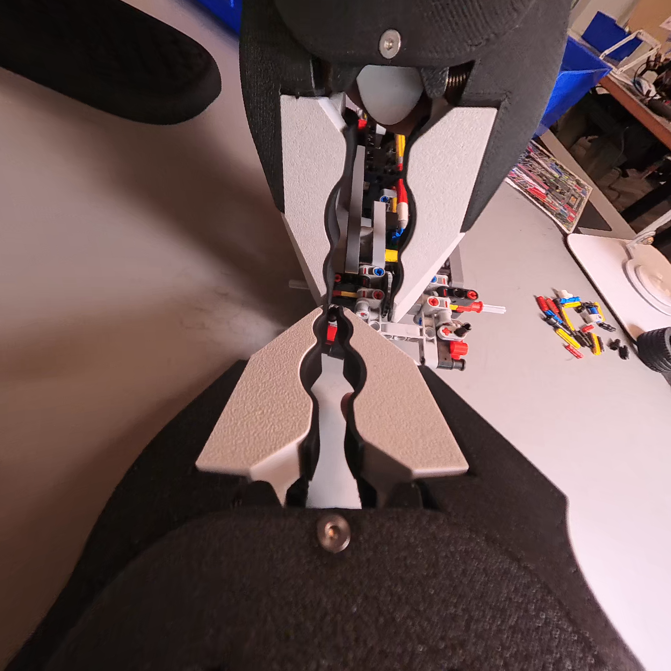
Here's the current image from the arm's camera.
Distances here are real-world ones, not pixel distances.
- Distance, the spot at column 523, row 146 to the spot at column 654, row 87? A rough figure will do.
- 90 in
- is the spot at column 423, row 66 closer than 7 in to the camera
- Yes
- Which is closer to the camera if you compare the spot at column 638, row 658 and the spot at column 523, row 146?
- The spot at column 523, row 146
